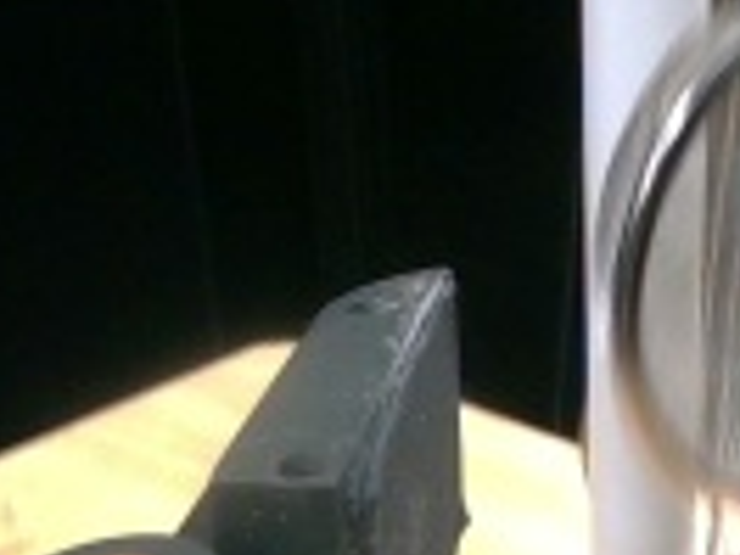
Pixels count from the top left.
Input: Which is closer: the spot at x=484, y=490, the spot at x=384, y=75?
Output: The spot at x=484, y=490.
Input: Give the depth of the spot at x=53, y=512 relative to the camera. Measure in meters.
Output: 0.57 meters.
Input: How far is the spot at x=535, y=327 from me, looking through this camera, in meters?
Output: 1.53 meters.
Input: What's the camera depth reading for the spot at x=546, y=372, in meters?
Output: 1.55 meters.
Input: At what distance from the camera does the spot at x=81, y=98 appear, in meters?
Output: 1.34 meters.
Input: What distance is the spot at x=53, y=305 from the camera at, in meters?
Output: 1.38 meters.
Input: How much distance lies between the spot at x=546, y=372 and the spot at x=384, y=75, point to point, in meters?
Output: 0.42 meters.
